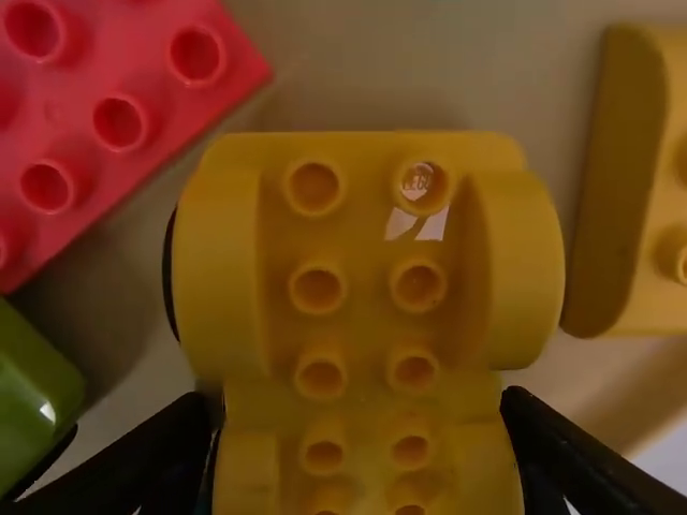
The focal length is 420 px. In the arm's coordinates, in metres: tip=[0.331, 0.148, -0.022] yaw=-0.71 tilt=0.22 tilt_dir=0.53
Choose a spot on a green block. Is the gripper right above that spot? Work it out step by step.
Green block: pixel (27, 396)
Spot straight below the gripper: (354, 413)
Error right in the picture: about -0.056 m
Error up in the picture: about 0.018 m
Picture right, in the arm's axes = (cos(yaw), sin(yaw)) = (cos(-0.71), sin(-0.71)) = (0.758, -0.652)
Picture up, in the arm's axes = (-sin(yaw), cos(yaw)) = (0.652, 0.758)
Move = error right * picture right + error up * picture up = -0.056 * (0.758, -0.652) + 0.018 * (0.652, 0.758) = (-0.031, 0.050) m
Target = tip + move = (0.331, 0.148) + (-0.031, 0.050) = (0.300, 0.198) m
Distance to move = sqrt((-0.031)^2 + 0.050^2) = 0.059 m
Lined up (within 0.02 m)? 0.059 >= 0.02, so no
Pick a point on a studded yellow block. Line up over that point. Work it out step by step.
Studded yellow block: pixel (365, 279)
Spot straight below the gripper: (354, 413)
Error right in the picture: about 0.000 m
Error up in the picture: about 0.038 m
Picture right, in the arm's axes = (cos(yaw), sin(yaw)) = (cos(-0.71), sin(-0.71)) = (0.758, -0.652)
Picture up, in the arm's axes = (-sin(yaw), cos(yaw)) = (0.652, 0.758)
Move = error right * picture right + error up * picture up = 0.000 * (0.758, -0.652) + 0.038 * (0.652, 0.758) = (0.025, 0.029) m
Target = tip + move = (0.331, 0.148) + (0.025, 0.029) = (0.356, 0.177) m
Distance to move = sqrt(0.025^2 + 0.029^2) = 0.038 m
Already lined up (within 0.02 m)? 0.038 >= 0.02, so no
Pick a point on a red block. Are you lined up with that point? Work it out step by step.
Red block: pixel (134, 102)
Spot straight below the gripper: (354, 413)
Error right in the picture: about -0.035 m
Error up in the picture: about 0.065 m
Picture right, in the arm's axes = (cos(yaw), sin(yaw)) = (cos(-0.71), sin(-0.71)) = (0.758, -0.652)
Picture up, in the arm's axes = (-sin(yaw), cos(yaw)) = (0.652, 0.758)
Move = error right * picture right + error up * picture up = -0.035 * (0.758, -0.652) + 0.065 * (0.652, 0.758) = (0.016, 0.072) m
Target = tip + move = (0.331, 0.148) + (0.016, 0.072) = (0.347, 0.220) m
Distance to move = sqrt(0.016^2 + 0.072^2) = 0.074 m
Lined up (within 0.02 m)? 0.074 >= 0.02, so no
